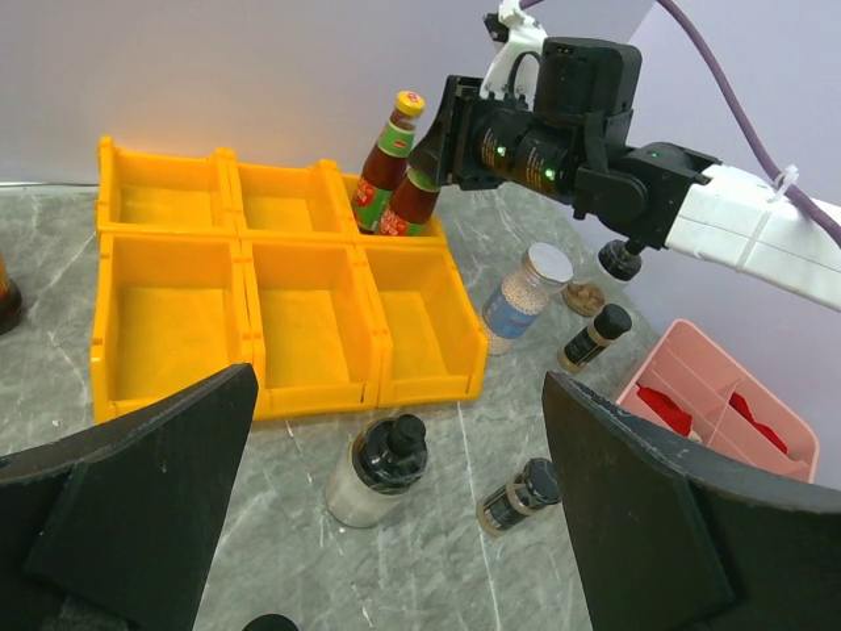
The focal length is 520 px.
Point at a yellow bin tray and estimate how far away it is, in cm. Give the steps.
Location: (234, 262)
Edges: (99, 280), (460, 280)
Span in the image = 460 - 99 = 361 px
Physical span ≈ 35.9 cm
Depth = focal length · physical span / span in the image = 520 · 35.9 / 361 = 51.7 cm
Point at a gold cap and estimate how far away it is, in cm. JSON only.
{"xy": [410, 104], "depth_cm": 55.9}
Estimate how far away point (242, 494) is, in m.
0.445
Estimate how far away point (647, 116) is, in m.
0.792
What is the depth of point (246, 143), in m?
0.642
